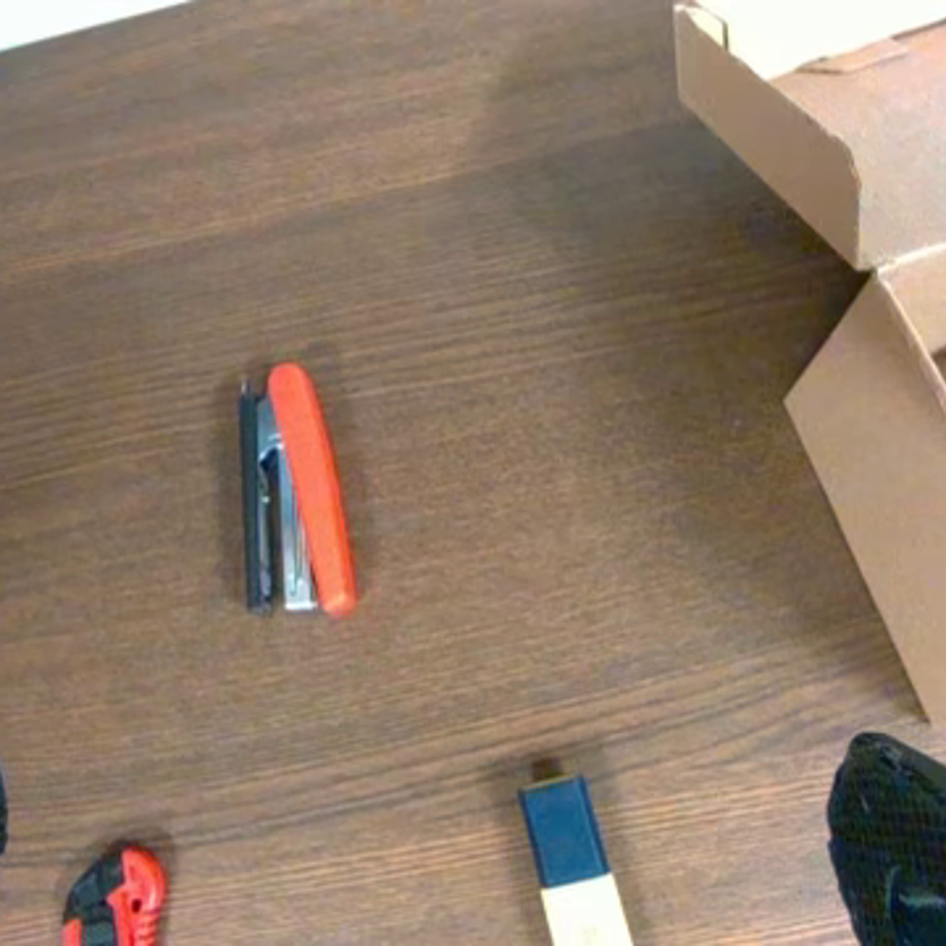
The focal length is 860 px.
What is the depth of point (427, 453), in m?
0.361
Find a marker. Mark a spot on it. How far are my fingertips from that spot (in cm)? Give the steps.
Where the fingertips would meet: at (416, 777), depth: about 9.5 cm
Marker: at (576, 881), depth: about 29.2 cm
Forward = object depth - fingertip depth = 29.2 - 9.5 = 19.7 cm
Right of the fingertips: about 5.3 cm
Down from the fingertips: about 10.6 cm
Total distance = sqrt(forward^2 + right^2 + down^2) = sqrt(19.7^2 + 5.3^2 + 10.6^2) = 23.0 cm
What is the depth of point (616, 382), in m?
0.360
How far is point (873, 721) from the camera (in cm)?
30.9
